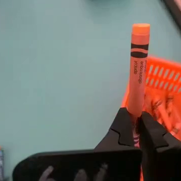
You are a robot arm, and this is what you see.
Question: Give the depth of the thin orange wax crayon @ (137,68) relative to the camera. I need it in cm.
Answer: I'd say 8.3 centimeters.

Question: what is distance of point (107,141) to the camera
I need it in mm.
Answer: It's about 66 millimeters away.

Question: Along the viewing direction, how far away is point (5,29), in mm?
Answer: Somewhere near 342 millimeters.

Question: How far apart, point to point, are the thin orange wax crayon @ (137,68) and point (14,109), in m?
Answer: 0.236 meters or so.

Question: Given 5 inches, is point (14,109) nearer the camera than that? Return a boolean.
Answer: False

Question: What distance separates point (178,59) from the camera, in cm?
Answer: It's roughly 25.8 centimeters from the lens.

